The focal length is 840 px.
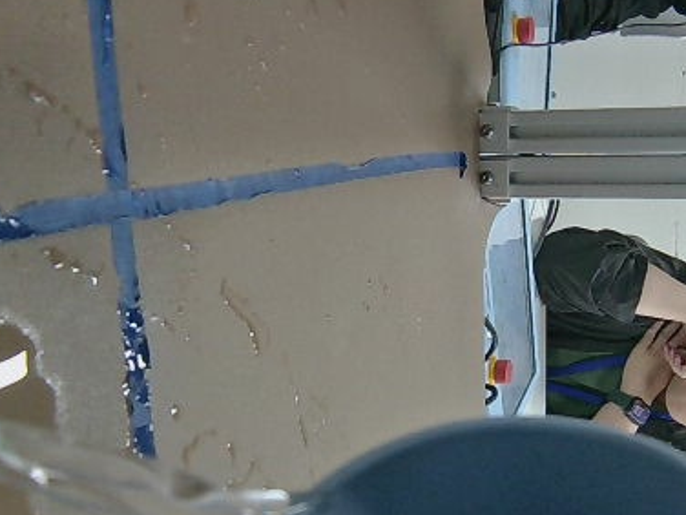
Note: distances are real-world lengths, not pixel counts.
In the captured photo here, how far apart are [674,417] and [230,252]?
1146mm

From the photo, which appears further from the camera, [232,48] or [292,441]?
[292,441]

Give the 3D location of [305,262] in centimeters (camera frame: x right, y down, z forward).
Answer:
(-1.7, 0.2, 38.6)

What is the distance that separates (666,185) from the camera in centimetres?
54.5

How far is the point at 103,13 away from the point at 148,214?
62 millimetres

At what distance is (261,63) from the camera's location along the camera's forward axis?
35.1cm

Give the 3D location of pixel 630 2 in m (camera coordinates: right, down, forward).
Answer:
(0.513, -0.456, 1.500)

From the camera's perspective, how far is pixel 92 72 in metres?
0.266

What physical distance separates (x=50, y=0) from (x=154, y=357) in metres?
0.113

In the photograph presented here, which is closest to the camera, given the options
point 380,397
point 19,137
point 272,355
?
point 19,137

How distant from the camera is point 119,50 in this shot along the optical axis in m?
0.276

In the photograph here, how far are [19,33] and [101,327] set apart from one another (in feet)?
0.284

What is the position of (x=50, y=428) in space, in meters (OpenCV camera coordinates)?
(-0.084, 0.050, 0.251)

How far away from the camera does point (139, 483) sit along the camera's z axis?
27.5cm

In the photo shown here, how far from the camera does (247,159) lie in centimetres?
34.2

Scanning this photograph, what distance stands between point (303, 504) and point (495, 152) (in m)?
0.451

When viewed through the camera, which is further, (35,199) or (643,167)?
(643,167)

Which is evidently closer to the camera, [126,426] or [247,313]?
[126,426]

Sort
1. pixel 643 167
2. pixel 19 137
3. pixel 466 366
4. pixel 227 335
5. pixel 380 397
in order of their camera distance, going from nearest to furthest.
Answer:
pixel 19 137 < pixel 227 335 < pixel 380 397 < pixel 643 167 < pixel 466 366

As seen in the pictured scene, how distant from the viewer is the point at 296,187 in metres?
0.378

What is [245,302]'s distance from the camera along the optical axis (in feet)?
1.125

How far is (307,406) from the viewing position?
1.284ft

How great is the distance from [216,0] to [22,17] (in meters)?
0.094
